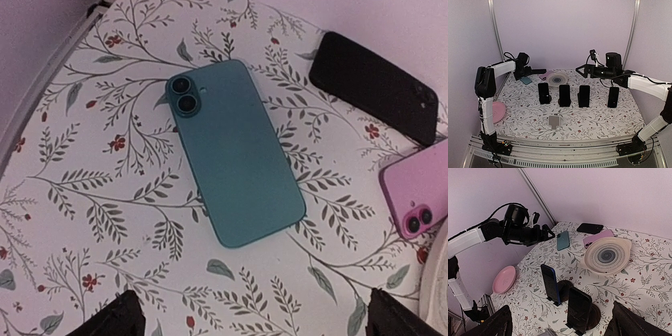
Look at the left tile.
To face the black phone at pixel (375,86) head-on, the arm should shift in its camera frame up.
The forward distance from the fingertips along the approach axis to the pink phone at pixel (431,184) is 13.7cm.
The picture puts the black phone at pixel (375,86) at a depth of 24.0cm.
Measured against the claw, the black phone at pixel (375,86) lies right.
